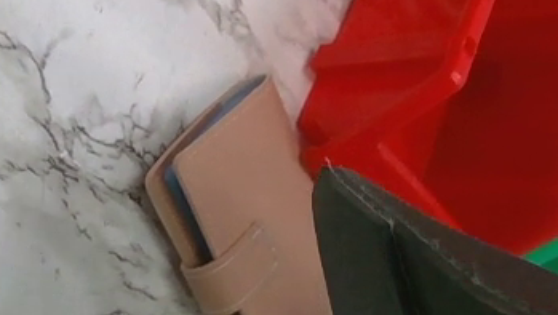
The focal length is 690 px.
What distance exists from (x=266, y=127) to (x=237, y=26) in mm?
49

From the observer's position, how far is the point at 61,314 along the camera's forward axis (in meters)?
0.238

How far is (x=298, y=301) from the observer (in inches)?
11.45

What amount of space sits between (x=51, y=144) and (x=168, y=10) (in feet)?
0.245

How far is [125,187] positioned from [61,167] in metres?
0.029

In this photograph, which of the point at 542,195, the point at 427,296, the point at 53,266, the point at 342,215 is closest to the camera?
the point at 427,296

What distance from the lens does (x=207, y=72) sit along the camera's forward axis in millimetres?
286

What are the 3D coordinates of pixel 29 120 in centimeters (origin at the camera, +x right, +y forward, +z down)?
(-8.5, 22.6, -1.2)

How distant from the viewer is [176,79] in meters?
0.274

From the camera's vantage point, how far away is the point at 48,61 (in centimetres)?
23.1

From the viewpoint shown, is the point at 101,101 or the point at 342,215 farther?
the point at 101,101

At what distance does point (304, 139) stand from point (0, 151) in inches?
5.84

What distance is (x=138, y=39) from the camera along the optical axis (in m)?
0.259

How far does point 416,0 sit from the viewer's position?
1.053ft

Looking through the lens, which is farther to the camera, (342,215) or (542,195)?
(542,195)

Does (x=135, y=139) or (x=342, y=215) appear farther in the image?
(x=135, y=139)

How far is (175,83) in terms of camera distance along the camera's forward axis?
273 mm

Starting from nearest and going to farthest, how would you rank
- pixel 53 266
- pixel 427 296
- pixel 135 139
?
1. pixel 427 296
2. pixel 53 266
3. pixel 135 139

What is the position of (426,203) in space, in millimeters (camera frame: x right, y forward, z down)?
(63, 327, 20)

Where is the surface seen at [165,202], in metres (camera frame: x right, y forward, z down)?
(-0.042, 0.251, 0.016)

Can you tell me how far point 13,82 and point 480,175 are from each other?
251mm

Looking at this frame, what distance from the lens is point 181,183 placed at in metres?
0.244

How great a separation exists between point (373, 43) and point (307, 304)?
0.115 metres
